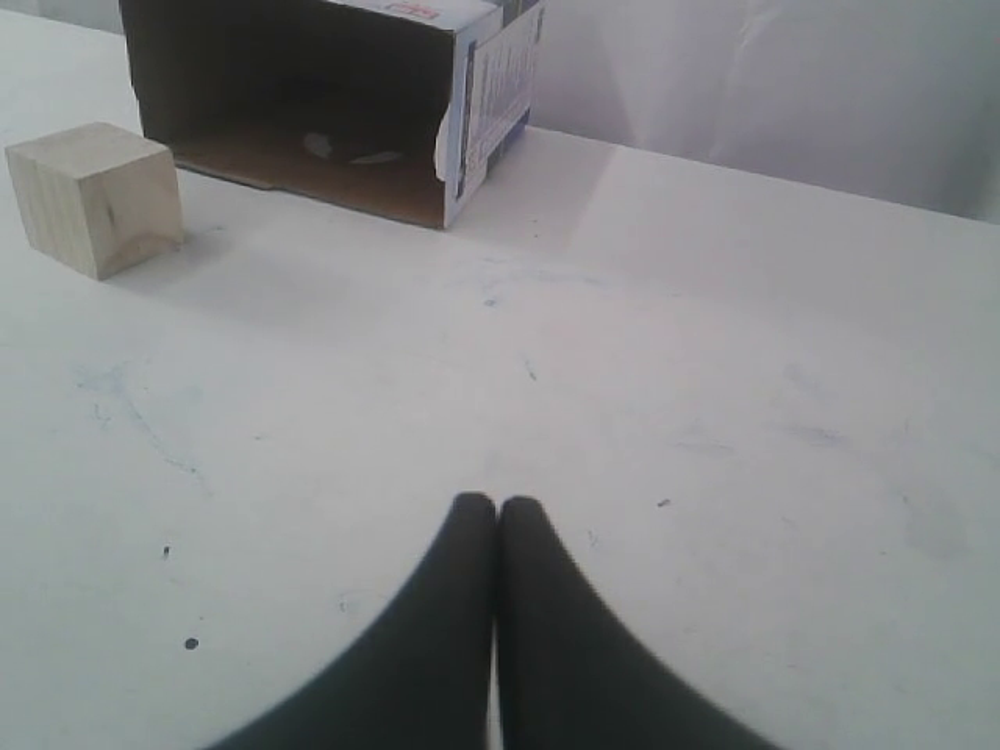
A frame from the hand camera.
<question>how far forward must the claw go to be level with the cube seen at (96,197)
a: 32.4 centimetres
b: 20.0 centimetres</question>
<answer>a</answer>
<question>Measure the sideways offset of the cube seen at (96,197) from the jaws.
a: right: 21.4 centimetres
b: left: 21.4 centimetres</question>
<answer>b</answer>
